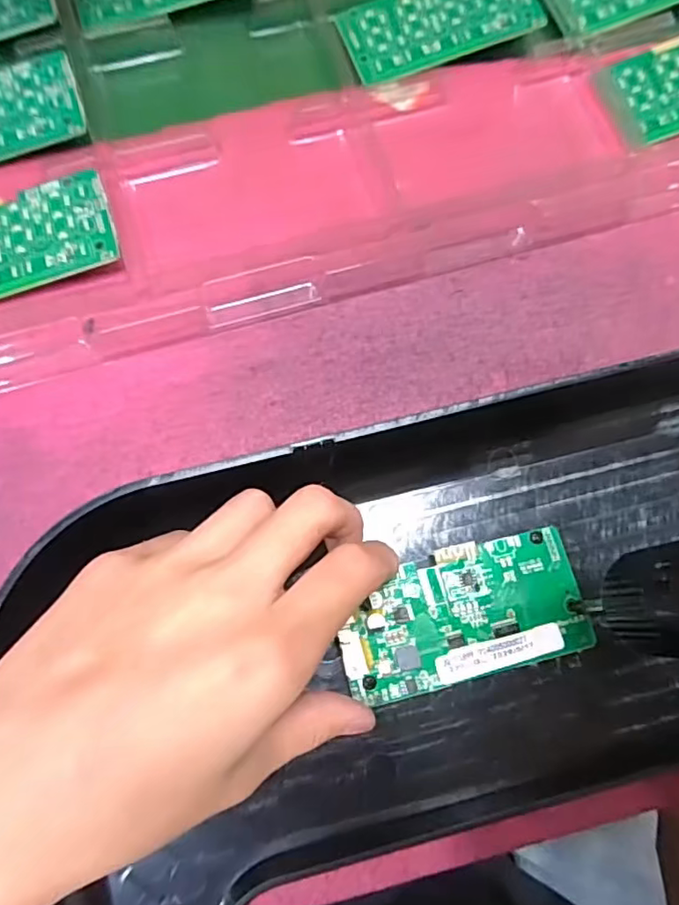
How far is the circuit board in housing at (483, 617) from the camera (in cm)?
22.5
